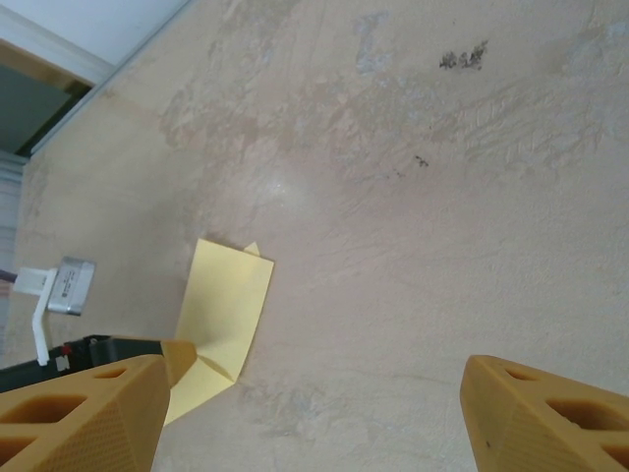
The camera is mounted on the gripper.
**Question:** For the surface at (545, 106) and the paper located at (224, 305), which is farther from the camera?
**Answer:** The paper located at (224, 305)

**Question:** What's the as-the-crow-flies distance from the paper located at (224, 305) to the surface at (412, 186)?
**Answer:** 196 mm

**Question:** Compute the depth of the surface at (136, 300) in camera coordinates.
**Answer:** 435 mm

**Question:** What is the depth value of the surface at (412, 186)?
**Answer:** 264 mm

